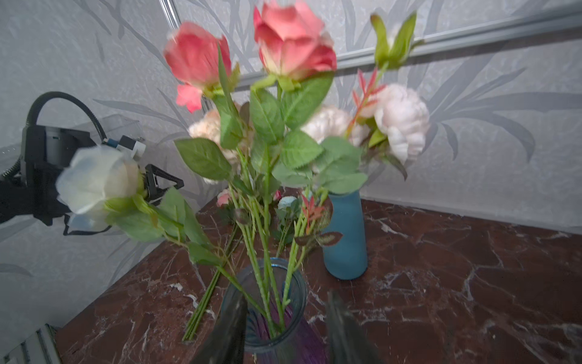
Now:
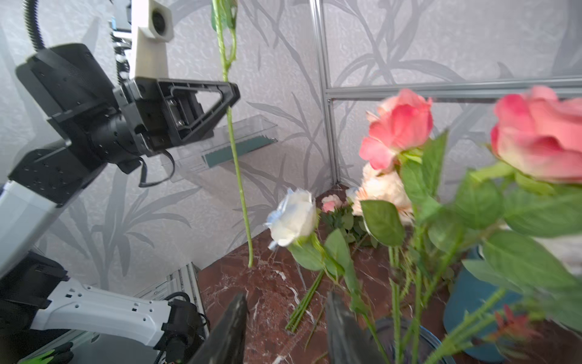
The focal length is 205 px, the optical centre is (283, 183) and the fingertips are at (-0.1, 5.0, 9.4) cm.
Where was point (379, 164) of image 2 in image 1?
[195, 106]
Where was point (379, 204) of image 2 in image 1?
[197, 142]
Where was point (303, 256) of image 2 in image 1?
[139, 230]
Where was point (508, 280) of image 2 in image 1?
[298, 173]
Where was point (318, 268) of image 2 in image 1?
[159, 236]
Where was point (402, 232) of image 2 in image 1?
[229, 168]
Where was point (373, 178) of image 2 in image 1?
[196, 124]
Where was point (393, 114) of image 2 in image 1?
[180, 44]
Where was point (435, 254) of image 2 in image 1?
[257, 179]
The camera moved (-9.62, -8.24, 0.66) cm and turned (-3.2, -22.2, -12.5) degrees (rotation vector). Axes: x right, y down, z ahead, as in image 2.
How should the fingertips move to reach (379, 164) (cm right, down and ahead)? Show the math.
In image 1: (195, 106)
Lens distortion: small
Without the rotation = (195, 106) rotated by (3.2, 22.2, 12.5) degrees = (296, 90)
Disparity in x = 296 − 379 = -83 px
Pixels from centre = 296 − 283 = 13 px
Depth = (focal length × move right − pixels from centre × move ahead) / disparity = (205 × (-9.62) − 13 × 0.66) / (-83) = (-1972.1 − 8.58) / (-83) = -1980.68 / (-83) = 23.9 cm
Right of the camera ≈ 11.3 cm
Down from the camera ≈ -2.1 cm
From the fingertips = (right, down, depth) − fingertips = (11.3, -2.1, 23.9) − (-0.1, 5.0, 9.4) = (11.4, -7.1, 14.5) cm
Would the fingertips close on that exact spot? no
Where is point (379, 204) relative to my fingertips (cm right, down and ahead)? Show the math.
In image 1: (197, 142)
Lens distortion: small
Without the rotation = (197, 142) rotated by (3.2, 22.2, 12.5) degrees = (291, 125)
Disparity in x = 291 − 379 = -88 px
Pixels from centre = 291 − 283 = 8 px
Depth = (focal length × move right − pixels from centre × move ahead) / disparity = (205 × (-9.62) − 8 × 0.66) / (-88) = (-1972.1 − 5.28) / (-88) = -1977.38 / (-88) = 22.5 cm
Right of the camera = (x − centre x) × depth / focal length = (379 − 283) × 22.5 / 205 = 10.5 cm
Down from the camera = (y − centre y) × depth / focal length = (204 − 183) × 22.5 / 205 = 2.3 cm
From the fingertips = (right, down, depth) − fingertips = (10.5, 2.3, 22.5) − (-0.1, 5.0, 9.4) = (10.6, -2.7, 13.1) cm
Would the fingertips close on that exact spot? no
